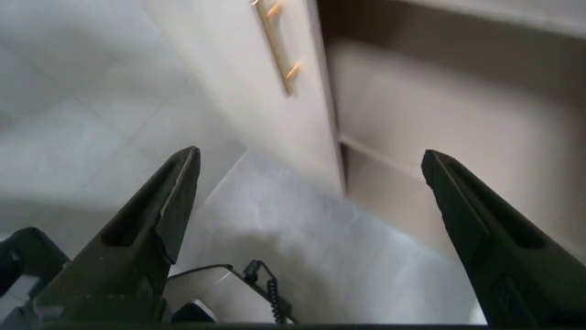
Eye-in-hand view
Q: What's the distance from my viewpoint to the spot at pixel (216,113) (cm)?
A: around 89.5 cm
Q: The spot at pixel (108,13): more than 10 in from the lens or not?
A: yes
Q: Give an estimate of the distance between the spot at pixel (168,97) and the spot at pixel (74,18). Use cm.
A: around 24.9 cm
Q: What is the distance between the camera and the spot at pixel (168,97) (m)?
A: around 0.748 m
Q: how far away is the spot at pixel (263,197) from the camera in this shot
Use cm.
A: around 99.5 cm
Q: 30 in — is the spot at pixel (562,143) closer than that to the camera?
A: yes
